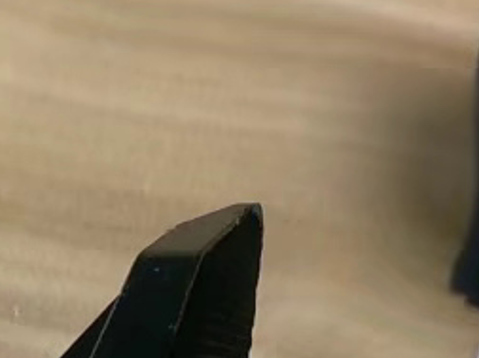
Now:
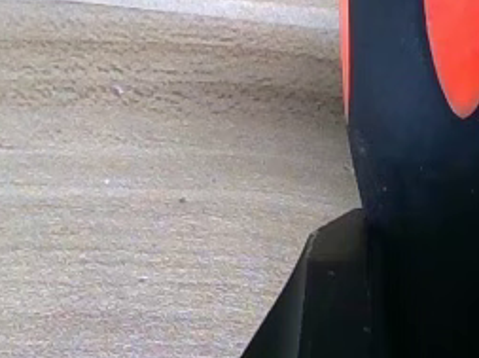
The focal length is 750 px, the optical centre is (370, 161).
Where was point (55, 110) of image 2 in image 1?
[264, 66]
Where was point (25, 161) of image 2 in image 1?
[237, 99]
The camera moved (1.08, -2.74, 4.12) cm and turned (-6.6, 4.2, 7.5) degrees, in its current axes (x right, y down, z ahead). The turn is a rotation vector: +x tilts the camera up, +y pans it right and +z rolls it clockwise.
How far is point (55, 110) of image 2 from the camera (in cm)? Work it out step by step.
In image 1: (264, 66)
Lens distortion: small
Without the rotation = (264, 66) rotated by (6.6, -4.2, -7.5) degrees = (187, -6)
Parallax in x = 187 − 55 = 132 px
Pixels from centre = 187 − 370 = -183 px
Depth = (focal length × move right − pixels from centre × move ahead) ÷ parallax = (750 × 1.08 − (-183) × 4.12) ÷ 132 = (810 − (-753.96)) ÷ 132 = 1563.96 ÷ 132 = 11.8 cm
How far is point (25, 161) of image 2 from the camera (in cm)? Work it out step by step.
In image 1: (237, 99)
Lens distortion: small
Without the rotation = (237, 99) rotated by (6.6, -4.2, -7.5) degrees = (164, 32)
Parallax in x = 164 − 25 = 139 px
Pixels from centre = 164 − 370 = -206 px
Depth = (focal length × move right − pixels from centre × move ahead) ÷ parallax = (750 × 1.08 − (-206) × 4.12) ÷ 139 = (810 − (-848.72)) ÷ 139 = 1658.72 ÷ 139 = 11.9 cm
